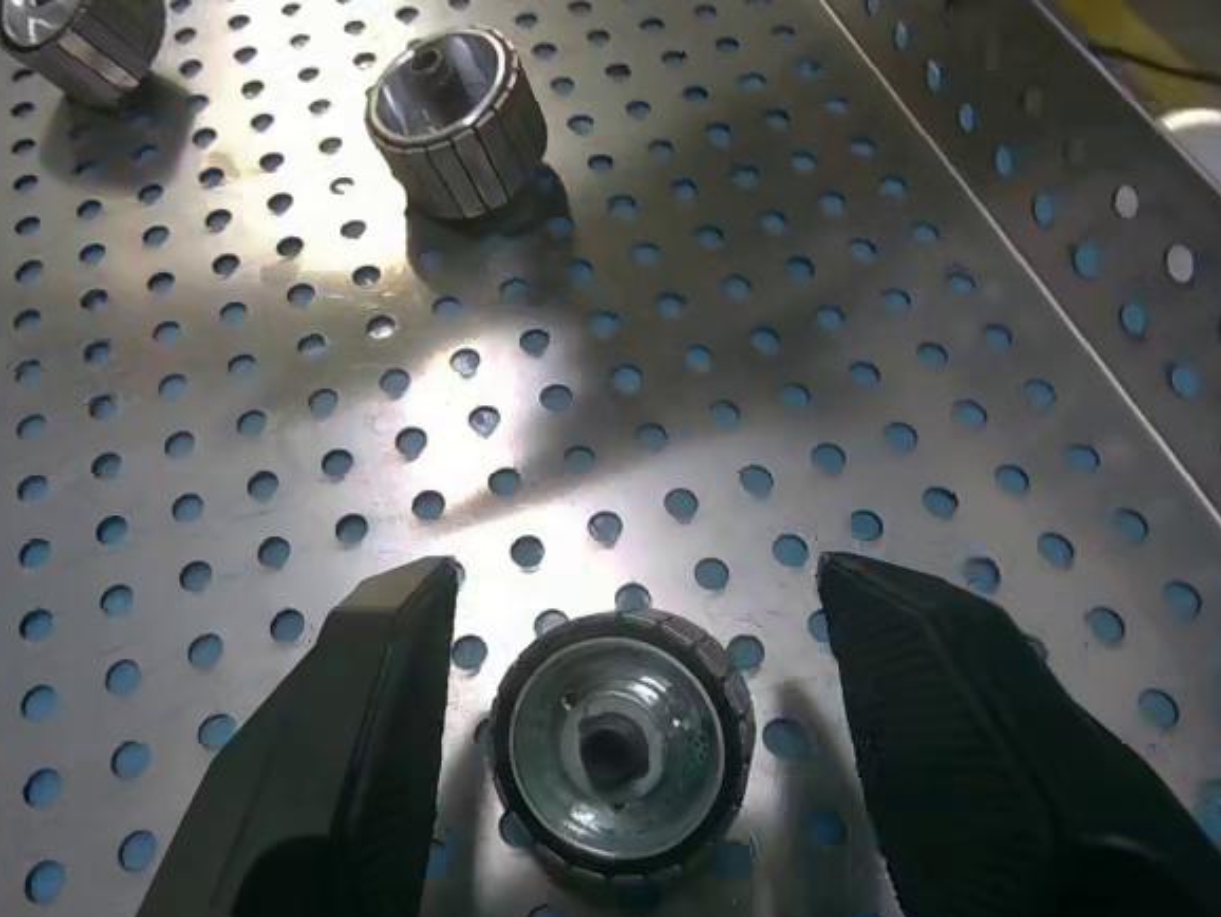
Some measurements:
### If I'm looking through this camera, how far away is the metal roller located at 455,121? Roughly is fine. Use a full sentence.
From the viewpoint of this photo, the metal roller located at 455,121 is 17 cm away.

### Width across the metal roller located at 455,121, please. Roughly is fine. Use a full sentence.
The breadth of the metal roller located at 455,121 is about 3 cm.

